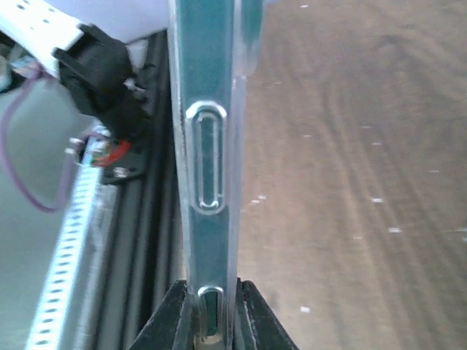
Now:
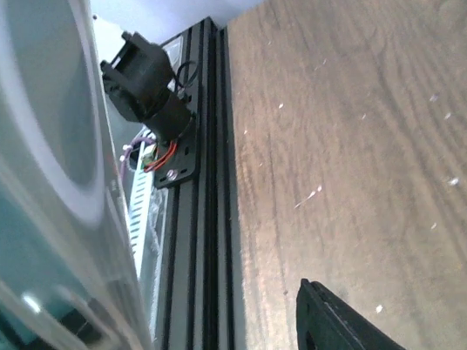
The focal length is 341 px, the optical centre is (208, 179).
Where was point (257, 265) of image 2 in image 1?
hidden
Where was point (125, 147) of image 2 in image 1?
[72, 140]
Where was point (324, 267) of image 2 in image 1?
[260, 270]
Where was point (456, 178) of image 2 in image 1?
[379, 198]
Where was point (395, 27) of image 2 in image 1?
[341, 61]
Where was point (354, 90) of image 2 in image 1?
[300, 111]
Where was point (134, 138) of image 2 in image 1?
[83, 132]
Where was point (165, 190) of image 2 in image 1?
[112, 187]
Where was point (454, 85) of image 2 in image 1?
[383, 118]
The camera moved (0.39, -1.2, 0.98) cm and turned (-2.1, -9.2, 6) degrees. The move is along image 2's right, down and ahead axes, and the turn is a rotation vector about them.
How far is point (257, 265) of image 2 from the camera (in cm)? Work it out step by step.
Same point in image 1: hidden, so can't triangulate
Depth ≈ 33.0 cm
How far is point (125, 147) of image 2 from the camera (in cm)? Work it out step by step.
Same point in image 1: (72, 140)
Lens distortion: small
Without the rotation = (72, 140) rotated by (2.1, 9.2, -6) degrees = (128, 141)
Disparity in y = 141 - 147 = -6 px, too small to triangulate
Depth ≈ 56.7 cm
